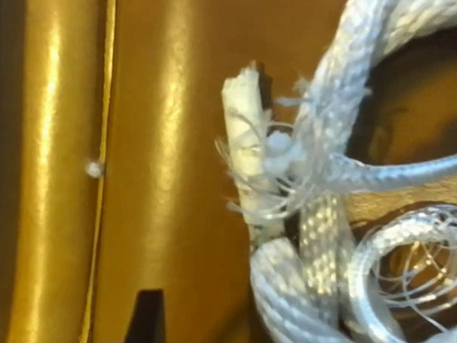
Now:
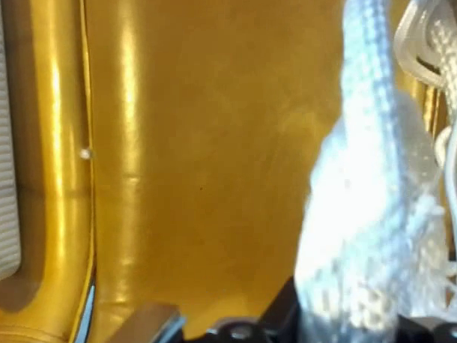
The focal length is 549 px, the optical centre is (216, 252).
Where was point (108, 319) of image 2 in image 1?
out of view
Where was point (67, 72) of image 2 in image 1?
[71, 33]
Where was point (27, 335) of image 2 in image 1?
out of view
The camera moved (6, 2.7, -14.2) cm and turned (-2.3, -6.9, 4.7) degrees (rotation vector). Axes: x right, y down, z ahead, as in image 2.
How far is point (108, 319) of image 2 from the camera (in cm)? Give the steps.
Match in image 1: out of view, so can't triangulate
Depth by eye ≈ 39.2 cm
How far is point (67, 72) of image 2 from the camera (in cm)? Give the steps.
Match in image 1: (71, 33)
Lens distortion: small
Without the rotation = (71, 33) rotated by (2.3, 6.9, -4.7) degrees = (120, 23)
Shift in x = 120 - 67 = 53 px
Pixels from centre = 120 - 216 = -96 px
Depth = (focal length × move right - pixels from centre × move ahead) / shift = (549 × 6 - (-96) × (-14.2)) / 53 = (3294 - 1363.2) / 53 = 1930.8 / 53 = 36.4 cm
